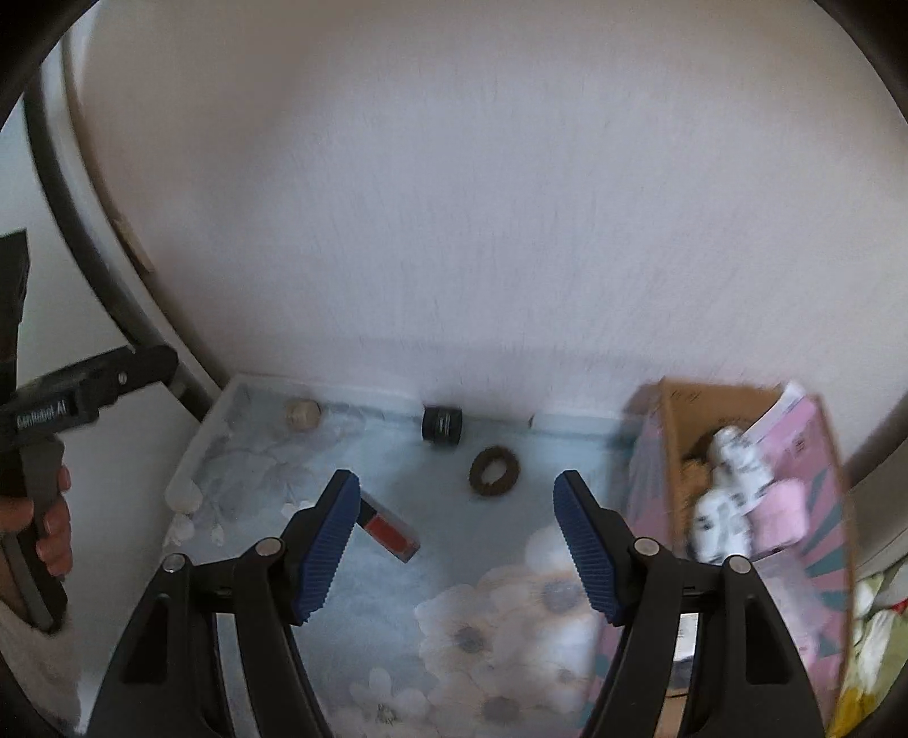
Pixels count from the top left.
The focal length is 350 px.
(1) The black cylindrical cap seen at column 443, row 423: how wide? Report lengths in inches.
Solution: 1.4 in.
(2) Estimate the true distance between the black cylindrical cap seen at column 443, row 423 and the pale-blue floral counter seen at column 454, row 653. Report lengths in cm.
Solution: 19.0 cm.
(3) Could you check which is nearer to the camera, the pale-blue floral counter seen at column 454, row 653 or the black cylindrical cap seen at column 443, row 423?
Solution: The pale-blue floral counter.
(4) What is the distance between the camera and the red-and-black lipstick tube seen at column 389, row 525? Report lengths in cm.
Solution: 25.6 cm.
